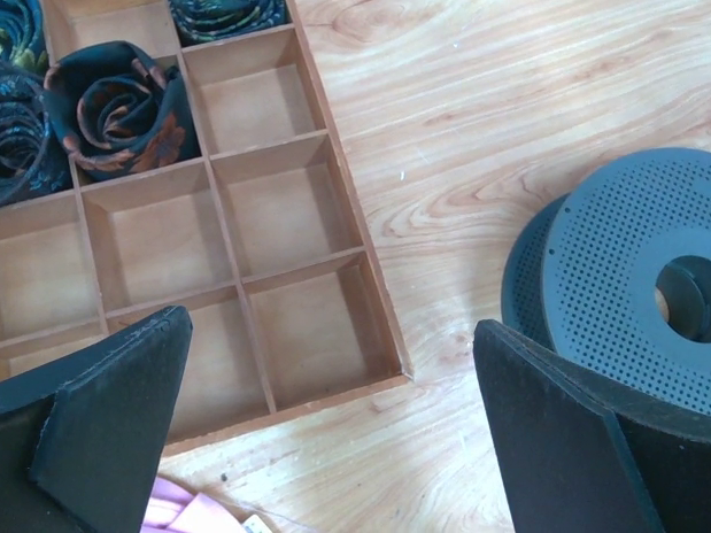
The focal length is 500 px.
Prompt: The wooden divided box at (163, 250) or the perforated disc at (677, 211): which one is nearer the fingertips?
Response: The wooden divided box.

